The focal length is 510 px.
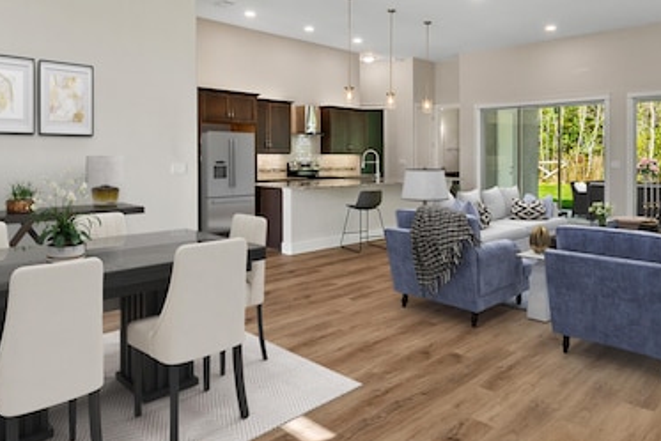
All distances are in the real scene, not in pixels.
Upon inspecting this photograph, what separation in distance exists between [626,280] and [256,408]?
2225 millimetres

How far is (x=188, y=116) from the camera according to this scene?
5555 millimetres

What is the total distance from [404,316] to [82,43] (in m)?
3.79

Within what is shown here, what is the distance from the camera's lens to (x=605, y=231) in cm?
309

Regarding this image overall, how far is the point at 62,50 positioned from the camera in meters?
4.75

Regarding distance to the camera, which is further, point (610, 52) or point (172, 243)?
point (610, 52)

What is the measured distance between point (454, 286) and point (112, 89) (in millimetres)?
3662

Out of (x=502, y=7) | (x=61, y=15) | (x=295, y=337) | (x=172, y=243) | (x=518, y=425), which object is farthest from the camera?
(x=502, y=7)

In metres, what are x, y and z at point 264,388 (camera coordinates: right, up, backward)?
(-0.35, -0.94, -3.10)

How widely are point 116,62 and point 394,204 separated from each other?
4.80 metres

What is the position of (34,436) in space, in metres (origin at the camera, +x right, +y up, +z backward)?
(-1.33, -0.97, -2.64)

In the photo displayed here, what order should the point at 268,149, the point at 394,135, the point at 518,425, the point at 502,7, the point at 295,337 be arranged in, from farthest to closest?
the point at 394,135 → the point at 268,149 → the point at 502,7 → the point at 295,337 → the point at 518,425

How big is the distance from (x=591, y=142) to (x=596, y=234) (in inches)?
250

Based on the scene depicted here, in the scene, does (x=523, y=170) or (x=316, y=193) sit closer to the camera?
(x=316, y=193)

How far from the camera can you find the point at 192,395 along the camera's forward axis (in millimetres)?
3076

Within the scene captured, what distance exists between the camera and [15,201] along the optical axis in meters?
4.34

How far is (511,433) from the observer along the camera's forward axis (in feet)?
8.23

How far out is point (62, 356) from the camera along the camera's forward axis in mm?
2171

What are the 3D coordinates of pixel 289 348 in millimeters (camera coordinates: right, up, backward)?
(-260, -863, -3719)

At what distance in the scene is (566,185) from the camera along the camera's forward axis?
9120 mm

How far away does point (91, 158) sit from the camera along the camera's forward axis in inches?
188

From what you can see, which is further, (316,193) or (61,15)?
(316,193)

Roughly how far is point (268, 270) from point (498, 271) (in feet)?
9.87
